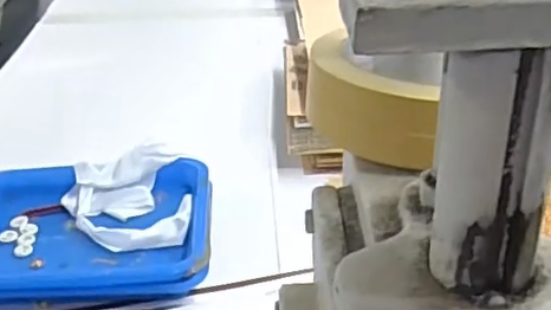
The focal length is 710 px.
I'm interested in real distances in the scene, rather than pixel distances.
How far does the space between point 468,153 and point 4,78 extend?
1.066 metres

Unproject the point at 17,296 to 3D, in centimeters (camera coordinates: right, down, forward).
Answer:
(-25.5, 14.0, 69.1)

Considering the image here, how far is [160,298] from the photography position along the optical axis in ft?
2.290

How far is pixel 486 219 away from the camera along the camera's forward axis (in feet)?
0.675

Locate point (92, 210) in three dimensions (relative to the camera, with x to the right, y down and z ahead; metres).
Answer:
(-0.206, 0.062, 0.795)

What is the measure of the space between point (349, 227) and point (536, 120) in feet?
0.376

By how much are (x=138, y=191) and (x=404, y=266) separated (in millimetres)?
621

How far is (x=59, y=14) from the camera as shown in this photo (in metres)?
1.352

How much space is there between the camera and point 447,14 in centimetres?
17.5

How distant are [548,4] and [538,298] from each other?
94 millimetres

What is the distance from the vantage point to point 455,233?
21.5 cm

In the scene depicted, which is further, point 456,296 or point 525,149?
point 456,296

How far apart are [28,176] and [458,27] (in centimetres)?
74.3

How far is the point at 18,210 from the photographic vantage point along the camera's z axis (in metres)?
0.821

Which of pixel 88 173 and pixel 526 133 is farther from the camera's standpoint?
pixel 88 173

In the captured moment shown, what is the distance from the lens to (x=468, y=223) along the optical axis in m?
0.209

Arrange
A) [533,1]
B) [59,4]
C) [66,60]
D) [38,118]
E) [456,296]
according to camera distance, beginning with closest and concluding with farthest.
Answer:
[533,1], [456,296], [38,118], [66,60], [59,4]

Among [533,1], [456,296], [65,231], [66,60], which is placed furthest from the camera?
[66,60]

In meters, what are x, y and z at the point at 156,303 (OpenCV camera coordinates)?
(-0.117, 0.146, 0.693)

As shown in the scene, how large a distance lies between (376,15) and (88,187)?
68.4 cm

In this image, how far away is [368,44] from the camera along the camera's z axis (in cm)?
17.9

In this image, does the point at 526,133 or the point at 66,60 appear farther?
the point at 66,60

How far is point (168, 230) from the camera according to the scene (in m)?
0.747
